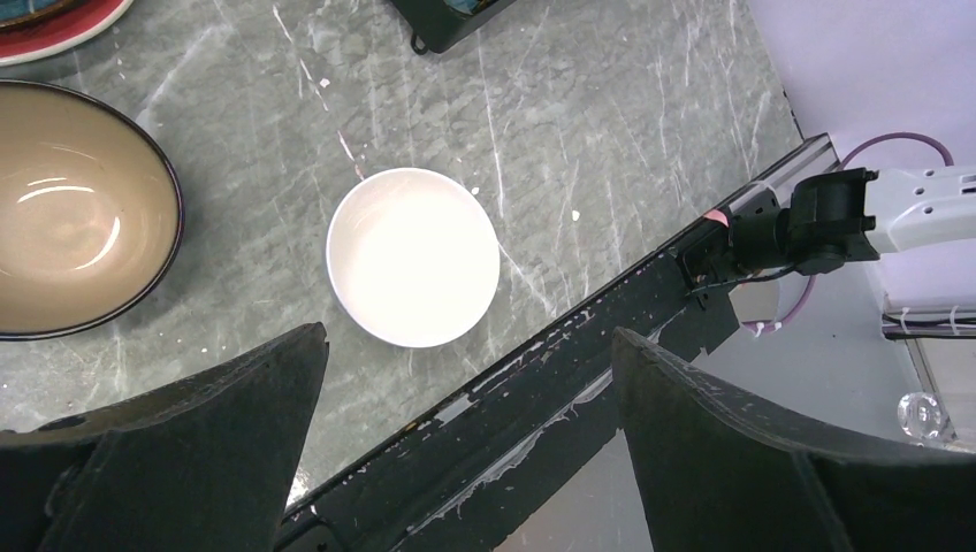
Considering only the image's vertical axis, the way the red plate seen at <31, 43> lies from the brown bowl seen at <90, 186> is up.
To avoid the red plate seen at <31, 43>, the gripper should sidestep right.
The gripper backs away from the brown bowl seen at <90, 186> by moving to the right.
